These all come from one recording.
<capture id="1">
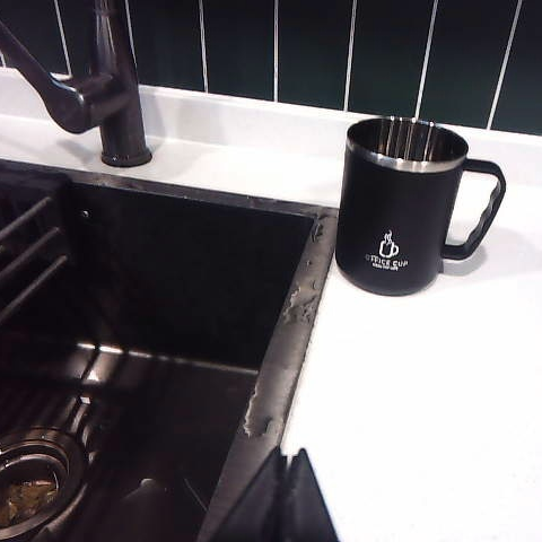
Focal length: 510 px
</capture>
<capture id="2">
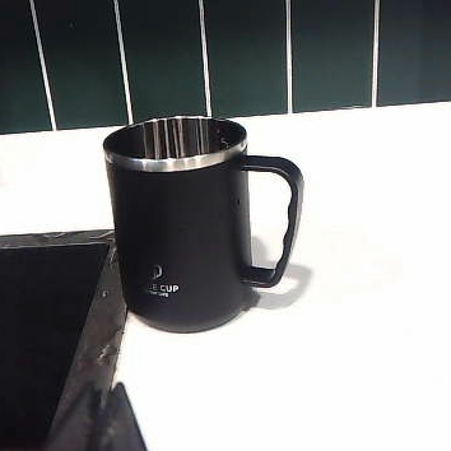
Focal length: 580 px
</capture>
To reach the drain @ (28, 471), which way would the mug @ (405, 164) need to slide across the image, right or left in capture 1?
left
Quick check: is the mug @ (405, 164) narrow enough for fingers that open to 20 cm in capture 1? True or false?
true
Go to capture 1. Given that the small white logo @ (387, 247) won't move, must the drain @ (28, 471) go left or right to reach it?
right
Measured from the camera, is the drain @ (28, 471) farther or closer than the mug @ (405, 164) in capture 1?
farther
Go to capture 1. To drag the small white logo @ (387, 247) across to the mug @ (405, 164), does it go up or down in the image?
up
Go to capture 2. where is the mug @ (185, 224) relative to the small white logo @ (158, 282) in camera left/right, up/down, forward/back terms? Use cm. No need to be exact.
1 cm right, 3 cm up, 1 cm back
